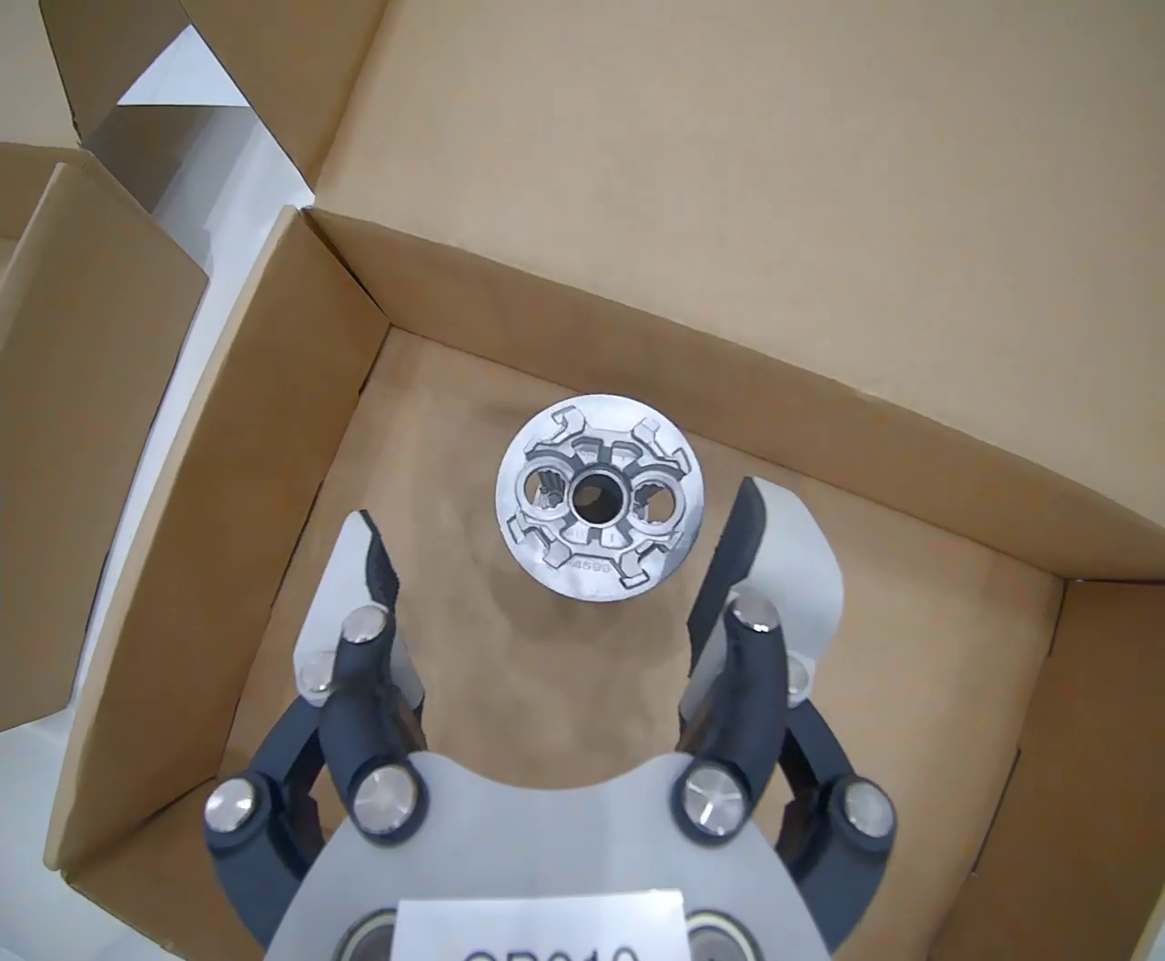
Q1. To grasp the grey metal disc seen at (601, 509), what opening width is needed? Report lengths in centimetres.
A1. 5.5

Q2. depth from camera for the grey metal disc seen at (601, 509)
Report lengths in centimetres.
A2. 12.3

